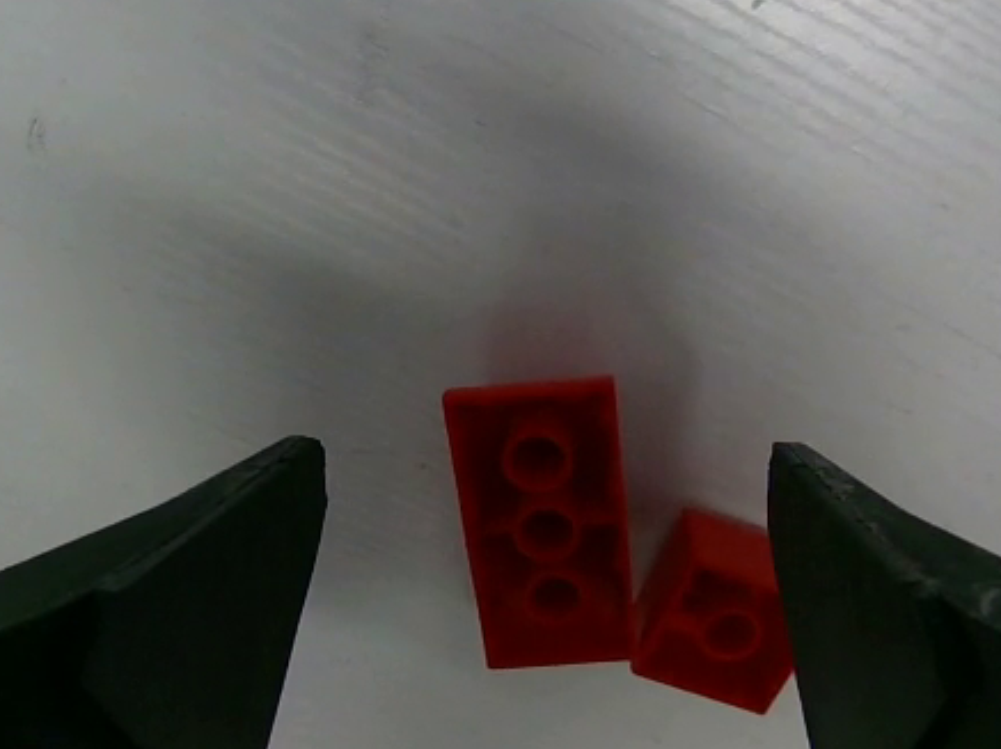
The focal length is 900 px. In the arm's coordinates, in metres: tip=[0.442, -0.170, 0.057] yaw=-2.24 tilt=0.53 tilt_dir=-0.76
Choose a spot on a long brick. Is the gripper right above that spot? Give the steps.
Long brick: pixel (537, 521)
Spot straight below the gripper: (540, 416)
Offset right in the image ~ -0.001 m
Offset up in the image ~ -0.025 m
Image right, in the arm's axes = (cos(yaw), sin(yaw)) = (cos(-2.24), sin(-2.24)) = (-0.620, -0.784)
Image up, in the arm's axes = (-sin(yaw), cos(yaw)) = (0.784, -0.620)
Move = offset right * image right + offset up * image up = -0.001 * (-0.620, -0.784) + (-0.025) * (0.784, -0.620) = (-0.019, 0.016) m
New position = tip + move = (0.442, -0.170) + (-0.019, 0.016) = (0.423, -0.154) m
Distance to move = sqrt((-0.019)**2 + 0.016**2) = 0.025 m
Lined up (within 0.02 m)? 0.025 >= 0.02, so no
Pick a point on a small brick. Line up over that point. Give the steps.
Small brick: pixel (713, 612)
Spot straight below the gripper: (540, 416)
Offset right in the image ~ 0.035 m
Offset up in the image ~ -0.045 m
Image right, in the arm's axes = (cos(yaw), sin(yaw)) = (cos(-2.24), sin(-2.24)) = (-0.620, -0.784)
Image up, in the arm's axes = (-sin(yaw), cos(yaw)) = (0.784, -0.620)
Move = offset right * image right + offset up * image up = 0.035 * (-0.620, -0.784) + (-0.045) * (0.784, -0.620) = (-0.057, 0.000) m
New position = tip + move = (0.442, -0.170) + (-0.057, 0.000) = (0.385, -0.170) m
Distance to move = sqrt((-0.057)**2 + 0.000**2) = 0.057 m
Lined up to begin with (within 0.02 m)? 0.057 >= 0.02, so no
